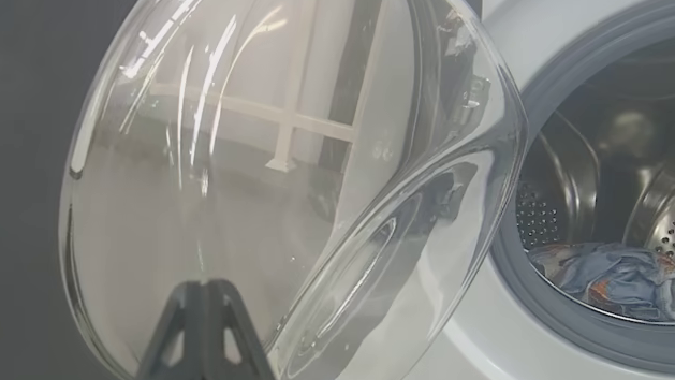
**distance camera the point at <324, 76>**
It's roughly 10.3 in from the lens.

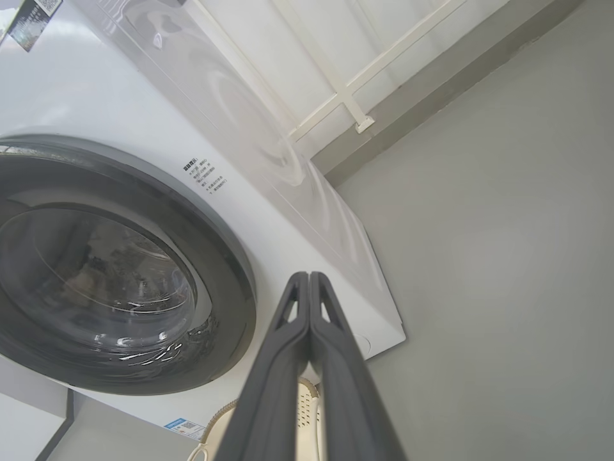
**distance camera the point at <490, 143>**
It's roughly 33.8 in from the lens.

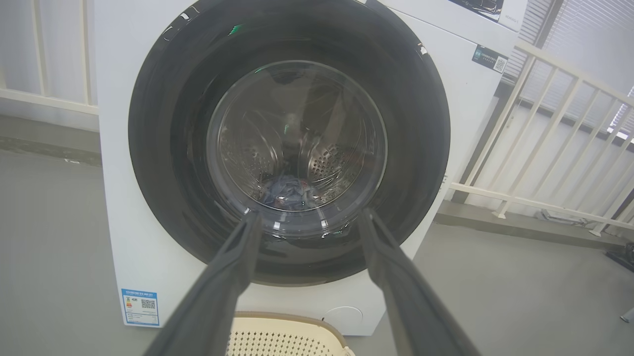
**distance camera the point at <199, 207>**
It's roughly 15.3 in from the lens.

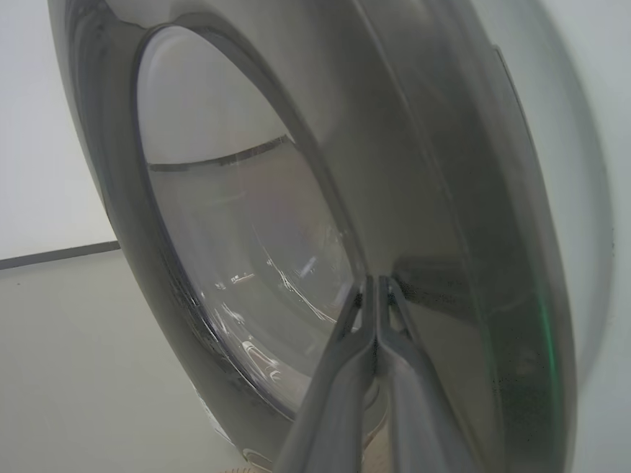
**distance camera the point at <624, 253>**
It's roughly 5.4 in from the lens.

